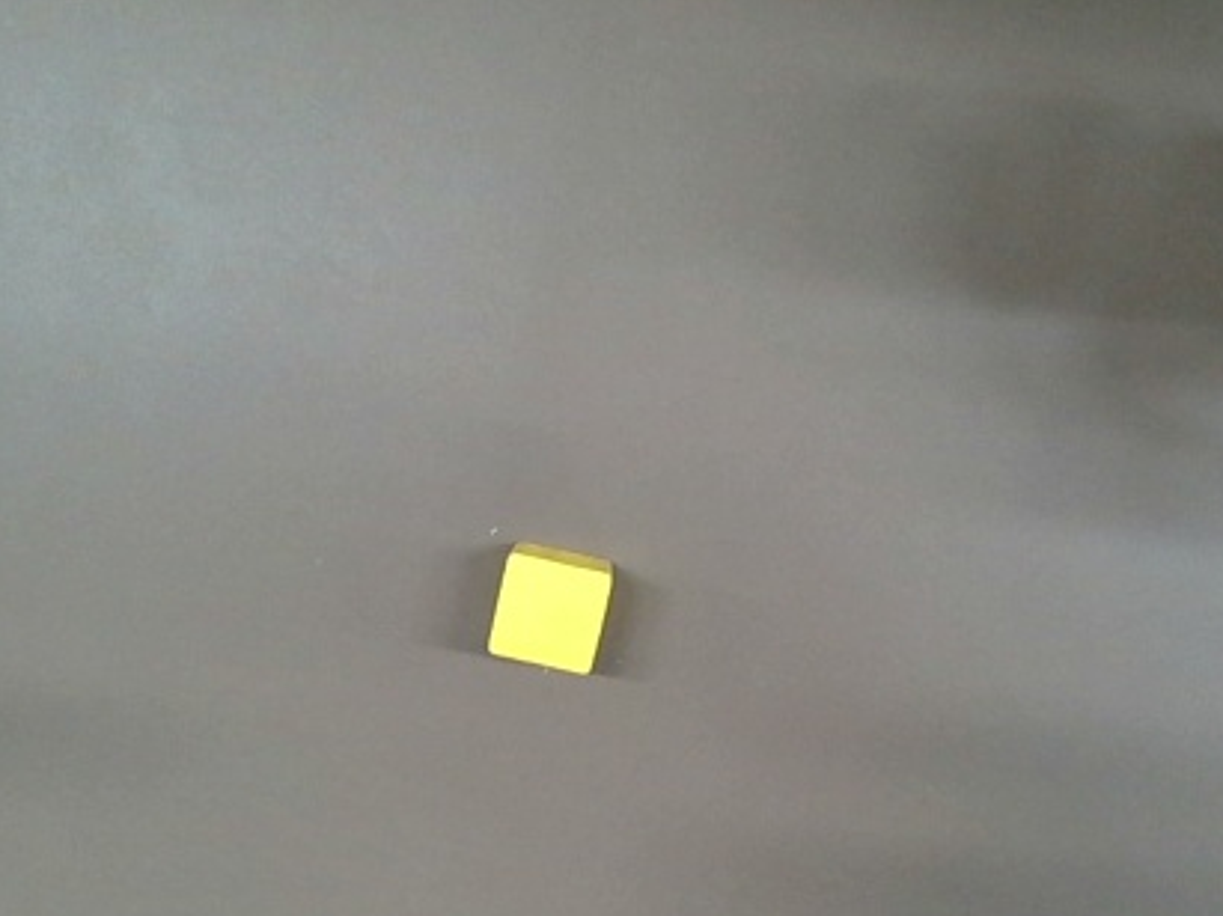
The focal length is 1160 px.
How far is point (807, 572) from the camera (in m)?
0.582
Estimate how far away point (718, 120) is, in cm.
54.7
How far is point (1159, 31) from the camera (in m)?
0.538
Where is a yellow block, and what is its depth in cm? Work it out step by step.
Location: (551, 605)
Edges: (539, 665), (564, 552)
Apparent span = √((564 - 539)² + (665 - 552)²) = 116 px
Real span ≈ 5.4 cm
Distance = focal length · real span / apparent span = 1160 · 5.4 / 116 = 54.0 cm
